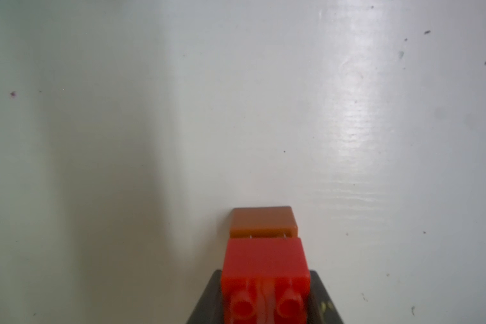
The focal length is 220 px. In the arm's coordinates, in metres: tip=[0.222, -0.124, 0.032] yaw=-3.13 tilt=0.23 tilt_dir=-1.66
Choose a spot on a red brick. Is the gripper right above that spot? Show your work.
Red brick: pixel (264, 261)
Going straight down, the gripper lands at: (265, 281)
Offset right in the image ≈ -0.001 m
Offset up in the image ≈ 0.019 m
Image right, in the arm's axes = (cos(yaw), sin(yaw)) = (cos(-3.13), sin(-3.13)) = (-1.000, -0.012)
Image up, in the arm's axes = (-sin(yaw), cos(yaw)) = (0.012, -1.000)
Move = offset right × image right + offset up × image up = -0.001 × (-1.000, -0.012) + 0.019 × (0.012, -1.000) = (0.001, -0.019) m
New position = tip + move = (0.222, -0.124) + (0.001, -0.019) = (0.223, -0.143) m
Length of the move = √(0.001² + (-0.019)²) = 0.019 m
Lined up (within 0.02 m)? 0.019 < 0.02, so yes
